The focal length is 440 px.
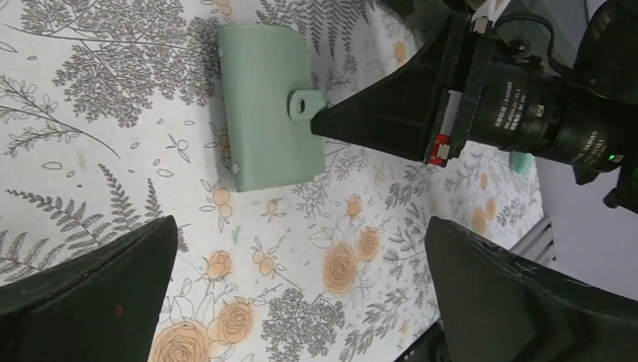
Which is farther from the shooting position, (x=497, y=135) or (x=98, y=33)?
(x=497, y=135)

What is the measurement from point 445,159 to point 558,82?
88 millimetres

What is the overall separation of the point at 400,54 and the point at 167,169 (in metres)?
0.280

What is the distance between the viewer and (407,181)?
0.436 metres

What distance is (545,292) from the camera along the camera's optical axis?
8.5 centimetres

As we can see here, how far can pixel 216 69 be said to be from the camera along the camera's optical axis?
11.14 inches

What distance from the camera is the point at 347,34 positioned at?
1.253ft

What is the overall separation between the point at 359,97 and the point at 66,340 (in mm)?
252

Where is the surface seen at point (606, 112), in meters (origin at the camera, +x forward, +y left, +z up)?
(0.273, -0.180, 0.043)

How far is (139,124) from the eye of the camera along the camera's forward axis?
0.244 m

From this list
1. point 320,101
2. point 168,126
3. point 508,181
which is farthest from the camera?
point 508,181

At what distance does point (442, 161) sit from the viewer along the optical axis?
11.00 inches

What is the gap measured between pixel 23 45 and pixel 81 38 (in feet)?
0.091

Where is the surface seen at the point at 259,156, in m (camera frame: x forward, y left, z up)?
(0.277, 0.038, 0.016)

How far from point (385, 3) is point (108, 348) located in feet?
1.298

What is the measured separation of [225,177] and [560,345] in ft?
0.773

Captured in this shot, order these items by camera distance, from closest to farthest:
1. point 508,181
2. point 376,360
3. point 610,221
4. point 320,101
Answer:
point 320,101 < point 376,360 < point 508,181 < point 610,221

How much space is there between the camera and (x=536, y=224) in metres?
0.689

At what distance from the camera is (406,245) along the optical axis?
43.0cm

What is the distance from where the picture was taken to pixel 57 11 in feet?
0.710

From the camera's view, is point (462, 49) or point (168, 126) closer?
point (168, 126)

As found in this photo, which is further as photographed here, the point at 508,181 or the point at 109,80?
the point at 508,181

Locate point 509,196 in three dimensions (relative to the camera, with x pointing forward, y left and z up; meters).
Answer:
(0.621, -0.270, -0.021)
